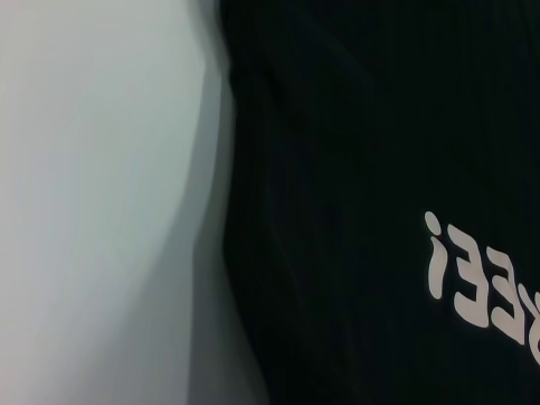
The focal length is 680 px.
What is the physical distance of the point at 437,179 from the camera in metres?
0.39

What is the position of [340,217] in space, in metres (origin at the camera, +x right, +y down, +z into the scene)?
(0.030, 0.006, 0.294)

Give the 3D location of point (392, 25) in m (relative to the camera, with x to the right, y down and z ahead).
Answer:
(0.072, -0.104, 0.408)

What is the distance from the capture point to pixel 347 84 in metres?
0.33

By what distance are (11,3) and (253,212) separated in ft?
0.35

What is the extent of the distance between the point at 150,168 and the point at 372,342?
0.12 m

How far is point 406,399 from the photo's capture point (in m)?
0.29

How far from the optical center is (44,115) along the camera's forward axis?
0.20 metres

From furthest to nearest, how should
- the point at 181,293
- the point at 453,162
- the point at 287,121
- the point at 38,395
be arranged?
1. the point at 453,162
2. the point at 287,121
3. the point at 181,293
4. the point at 38,395

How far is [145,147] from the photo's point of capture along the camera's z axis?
23.2cm

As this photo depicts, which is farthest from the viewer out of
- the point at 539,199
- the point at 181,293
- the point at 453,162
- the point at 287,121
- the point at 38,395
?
the point at 539,199

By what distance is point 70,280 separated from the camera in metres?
0.19

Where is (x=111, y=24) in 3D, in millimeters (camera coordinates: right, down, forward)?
(-56, -63, 240)

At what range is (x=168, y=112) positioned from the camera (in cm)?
24.7

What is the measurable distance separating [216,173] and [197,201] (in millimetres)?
18

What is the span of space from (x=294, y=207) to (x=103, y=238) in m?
0.09

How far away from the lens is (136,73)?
0.792 ft

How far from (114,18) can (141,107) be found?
35 mm

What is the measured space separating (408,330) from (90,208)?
167 mm

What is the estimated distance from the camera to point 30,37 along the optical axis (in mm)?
211

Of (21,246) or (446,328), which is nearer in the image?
(21,246)

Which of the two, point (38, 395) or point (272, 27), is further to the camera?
point (272, 27)
